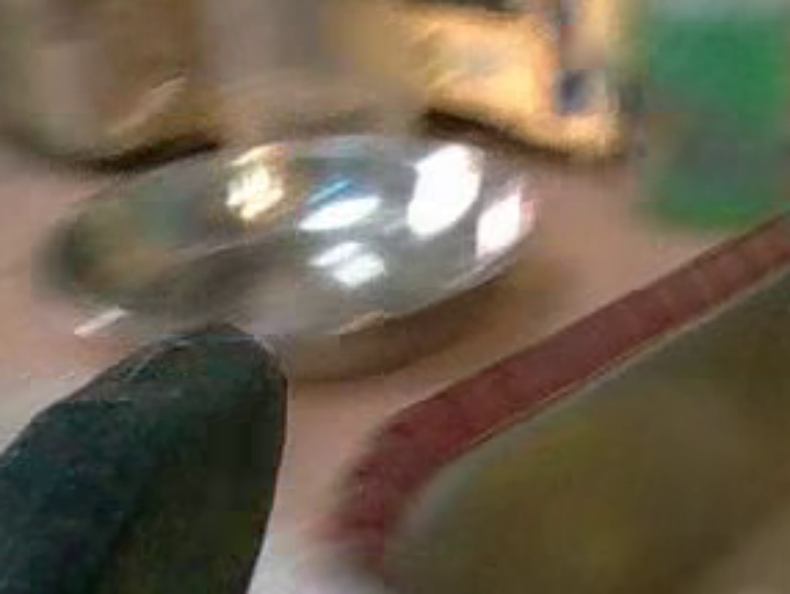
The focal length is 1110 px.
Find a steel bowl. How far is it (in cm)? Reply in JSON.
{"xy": [335, 244], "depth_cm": 41.3}
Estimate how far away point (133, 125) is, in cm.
48.3
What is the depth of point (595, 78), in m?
0.441
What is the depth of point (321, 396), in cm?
32.5
